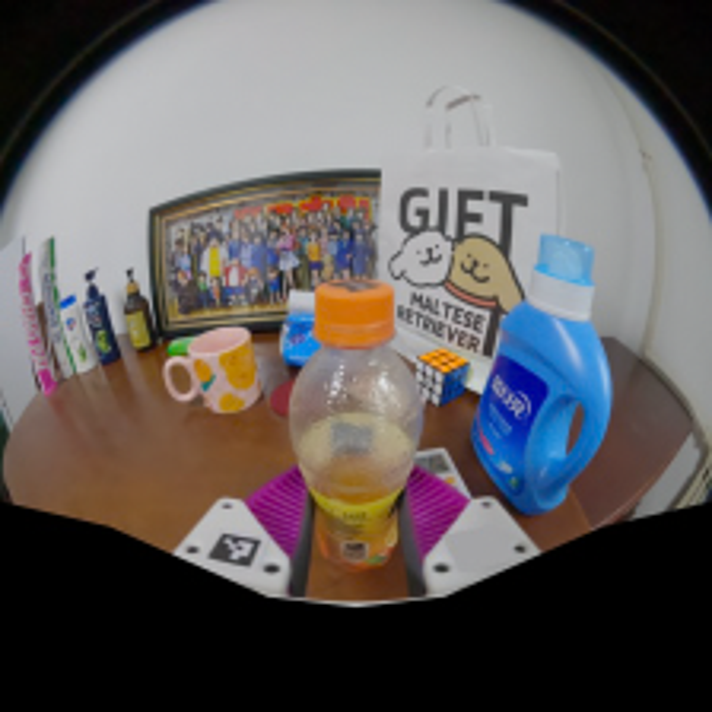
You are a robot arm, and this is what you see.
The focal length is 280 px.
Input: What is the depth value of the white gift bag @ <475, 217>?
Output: The camera is 12.0 inches from the white gift bag @ <475, 217>.
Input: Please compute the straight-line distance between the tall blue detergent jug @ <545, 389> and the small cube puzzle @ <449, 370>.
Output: The distance is about 6.8 inches.
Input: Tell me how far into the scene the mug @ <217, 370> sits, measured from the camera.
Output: That's 12.8 inches.
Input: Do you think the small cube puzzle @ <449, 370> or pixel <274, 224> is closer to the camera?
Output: That's the small cube puzzle @ <449, 370>.
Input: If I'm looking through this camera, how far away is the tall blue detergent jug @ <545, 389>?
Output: Looks like 7.2 inches.
